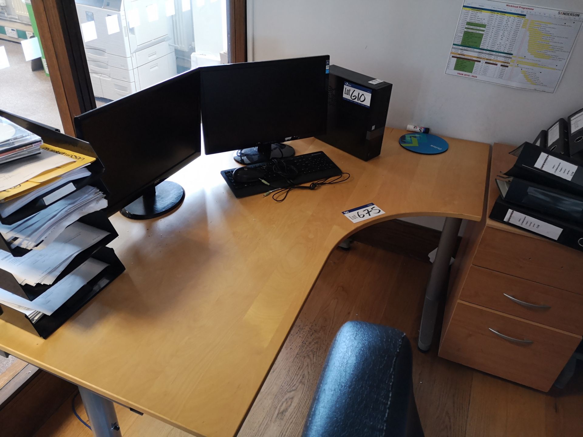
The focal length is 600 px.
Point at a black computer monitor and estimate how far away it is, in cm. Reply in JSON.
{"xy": [145, 144], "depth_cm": 184.5}
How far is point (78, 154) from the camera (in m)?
1.542
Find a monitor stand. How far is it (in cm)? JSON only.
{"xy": [155, 201], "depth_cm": 200.6}
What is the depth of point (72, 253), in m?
1.582
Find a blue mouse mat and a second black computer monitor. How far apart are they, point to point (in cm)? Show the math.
Blue mouse mat: at (424, 143), depth ~ 250.7 cm
Second black computer monitor: at (263, 106), depth ~ 215.4 cm
Offset in the image plane ~ 66.1 cm
Depth offset = 250.7 - 215.4 = 35.3 cm
Straight-line distance = sqrt(offset in the image plane**2 + depth offset**2) = sqrt(66.1**2 + 35.3**2) = 74.9 cm
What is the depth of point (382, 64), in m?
2.577
